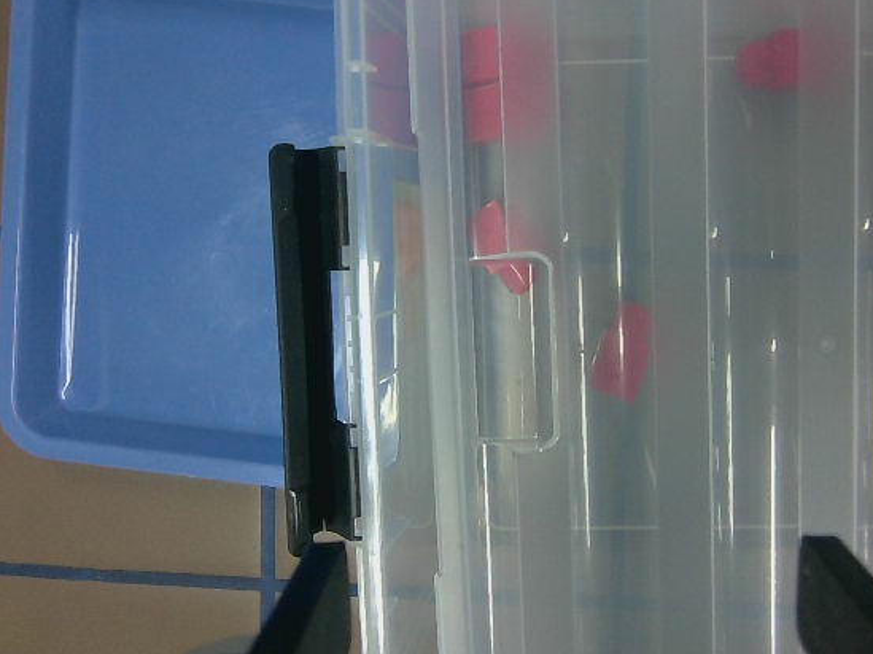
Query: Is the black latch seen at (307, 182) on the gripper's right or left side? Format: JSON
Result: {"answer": "left"}
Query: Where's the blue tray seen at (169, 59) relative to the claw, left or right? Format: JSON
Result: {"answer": "left"}
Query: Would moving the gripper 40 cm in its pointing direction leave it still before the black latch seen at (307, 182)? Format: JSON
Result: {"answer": false}
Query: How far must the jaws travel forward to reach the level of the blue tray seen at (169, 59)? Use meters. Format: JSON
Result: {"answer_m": 0.335}
